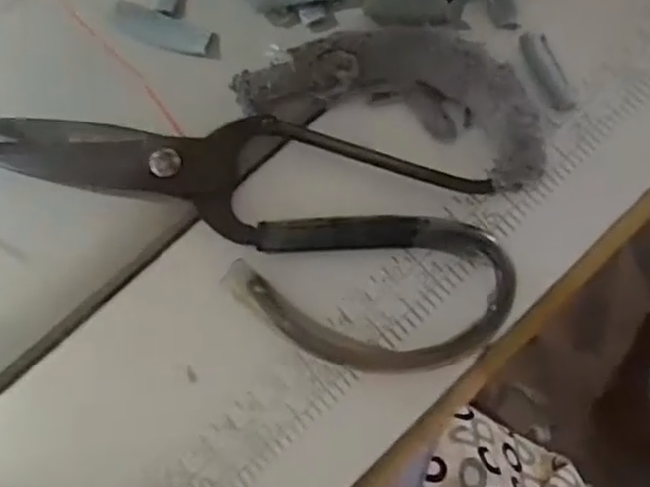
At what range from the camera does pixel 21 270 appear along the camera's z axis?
9.67 inches

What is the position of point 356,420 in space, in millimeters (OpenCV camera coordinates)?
(11, 57, 225)

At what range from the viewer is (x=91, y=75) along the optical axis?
0.25 metres

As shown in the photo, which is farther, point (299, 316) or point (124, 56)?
point (124, 56)

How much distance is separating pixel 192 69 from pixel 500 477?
30.1 centimetres

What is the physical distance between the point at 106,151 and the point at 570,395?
81.0cm

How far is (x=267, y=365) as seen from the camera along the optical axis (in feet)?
0.76

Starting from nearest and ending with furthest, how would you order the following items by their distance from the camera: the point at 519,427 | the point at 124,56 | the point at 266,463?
the point at 266,463 < the point at 124,56 < the point at 519,427

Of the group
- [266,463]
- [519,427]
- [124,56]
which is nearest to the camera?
[266,463]

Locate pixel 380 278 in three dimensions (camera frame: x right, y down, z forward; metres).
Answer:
(0.019, 0.012, 0.232)

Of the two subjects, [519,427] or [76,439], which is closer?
[76,439]

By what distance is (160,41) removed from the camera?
0.825ft

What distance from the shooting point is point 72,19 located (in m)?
0.26

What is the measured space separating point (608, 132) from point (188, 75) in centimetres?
15.6

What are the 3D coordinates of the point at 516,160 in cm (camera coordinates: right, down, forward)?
(6.4, -2.7, 21.7)

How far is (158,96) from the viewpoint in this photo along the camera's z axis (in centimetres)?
24.9

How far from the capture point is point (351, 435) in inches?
8.85

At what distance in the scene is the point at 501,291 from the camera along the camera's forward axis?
21.7cm

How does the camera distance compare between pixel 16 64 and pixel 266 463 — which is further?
pixel 16 64

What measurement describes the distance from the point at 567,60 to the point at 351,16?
0.271 feet

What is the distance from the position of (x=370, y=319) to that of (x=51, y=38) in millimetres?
161

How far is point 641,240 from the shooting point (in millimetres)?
913

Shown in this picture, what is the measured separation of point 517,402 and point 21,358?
0.77 m
